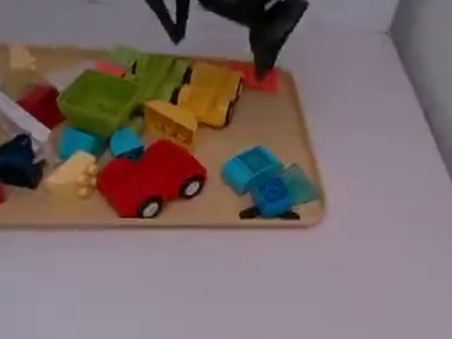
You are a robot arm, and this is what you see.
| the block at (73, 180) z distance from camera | 45.4 centimetres |
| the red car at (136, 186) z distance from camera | 46.4 centimetres |
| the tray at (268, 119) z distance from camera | 60.1 centimetres |
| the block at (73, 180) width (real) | 4.5 centimetres |
